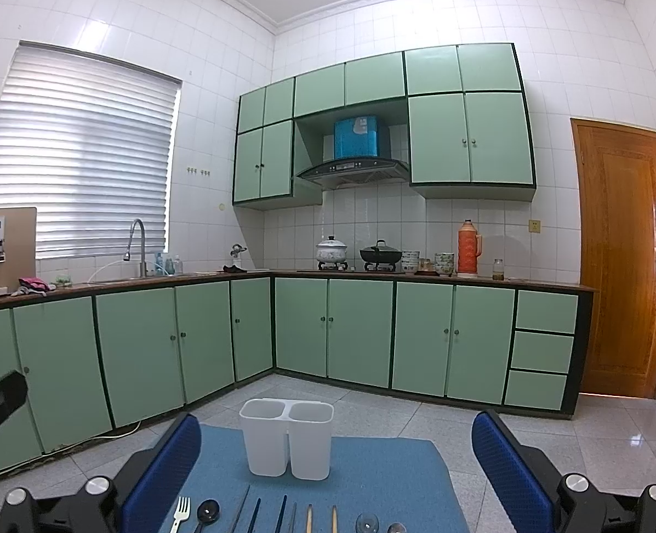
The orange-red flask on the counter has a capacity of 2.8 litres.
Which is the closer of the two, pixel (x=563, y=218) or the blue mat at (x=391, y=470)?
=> the blue mat at (x=391, y=470)
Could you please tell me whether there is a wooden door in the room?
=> Yes, there is a brown wooden door on the right side of the room.
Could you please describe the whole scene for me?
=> This is a kitchen with white tiled walls, green cabinets with dark trim, and a range hood above a stove holding two pots. A window with blinds is on the left and a wooden door is on the right. In the foreground, a white double container and a row of utensils rest on a blue surface between two gripper fingers.
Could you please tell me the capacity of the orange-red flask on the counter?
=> 2.8 litres
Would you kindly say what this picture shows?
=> It shows a kitchen with green cabinets, seen from between two gripper fingers, with a white container and utensils in the foreground.
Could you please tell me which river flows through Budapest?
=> The Danube
